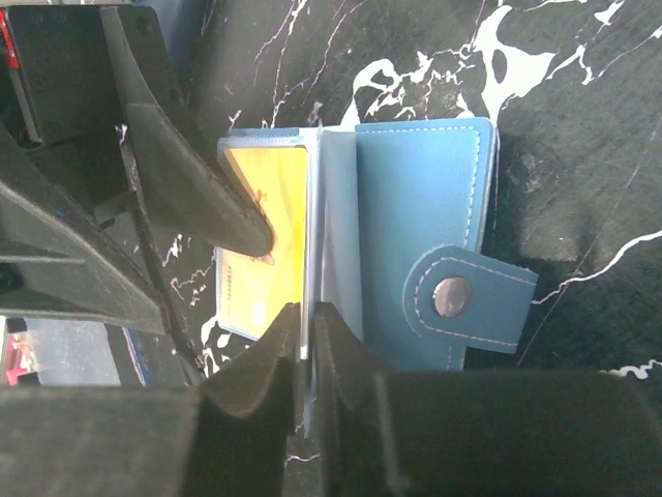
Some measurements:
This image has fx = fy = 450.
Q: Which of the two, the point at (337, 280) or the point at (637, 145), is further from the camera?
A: The point at (337, 280) is more distant.
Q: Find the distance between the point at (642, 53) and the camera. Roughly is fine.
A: Looks like 0.11 m.
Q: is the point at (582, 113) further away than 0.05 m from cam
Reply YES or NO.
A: YES
